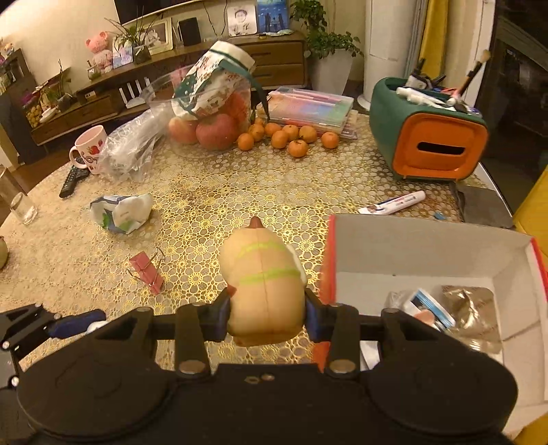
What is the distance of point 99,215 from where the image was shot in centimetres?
37.0

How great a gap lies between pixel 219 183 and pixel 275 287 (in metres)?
0.354

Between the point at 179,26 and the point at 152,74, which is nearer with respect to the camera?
the point at 179,26

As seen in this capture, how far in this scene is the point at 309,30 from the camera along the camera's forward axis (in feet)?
3.969

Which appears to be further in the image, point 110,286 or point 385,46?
point 385,46

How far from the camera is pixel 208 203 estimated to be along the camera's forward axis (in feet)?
1.350

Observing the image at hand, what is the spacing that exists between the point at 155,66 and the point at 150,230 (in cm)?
158.2

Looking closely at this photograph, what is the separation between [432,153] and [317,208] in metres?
0.219

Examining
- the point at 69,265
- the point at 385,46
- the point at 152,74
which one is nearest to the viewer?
the point at 69,265

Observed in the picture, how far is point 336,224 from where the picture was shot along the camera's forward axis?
242 mm

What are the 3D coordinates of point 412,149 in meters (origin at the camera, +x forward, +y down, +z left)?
(0.341, -0.134, -0.226)

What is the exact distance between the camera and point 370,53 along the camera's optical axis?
1.190 m

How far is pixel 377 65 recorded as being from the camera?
3.969 feet

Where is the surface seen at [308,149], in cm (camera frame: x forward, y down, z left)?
(45.6, -15.9, -7.3)

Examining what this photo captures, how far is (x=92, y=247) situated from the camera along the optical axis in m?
0.380

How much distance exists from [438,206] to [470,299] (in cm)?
20.1

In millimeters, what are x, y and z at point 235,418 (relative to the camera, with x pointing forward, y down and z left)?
(40, 36, 7)

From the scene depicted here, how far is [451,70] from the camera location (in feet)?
3.071

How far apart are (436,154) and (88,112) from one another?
2.201m

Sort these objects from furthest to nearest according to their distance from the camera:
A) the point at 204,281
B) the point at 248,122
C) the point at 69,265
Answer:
the point at 248,122 > the point at 69,265 > the point at 204,281

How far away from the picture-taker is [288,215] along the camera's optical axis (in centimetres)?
38.2

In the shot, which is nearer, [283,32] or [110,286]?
[110,286]

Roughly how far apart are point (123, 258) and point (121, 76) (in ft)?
5.831
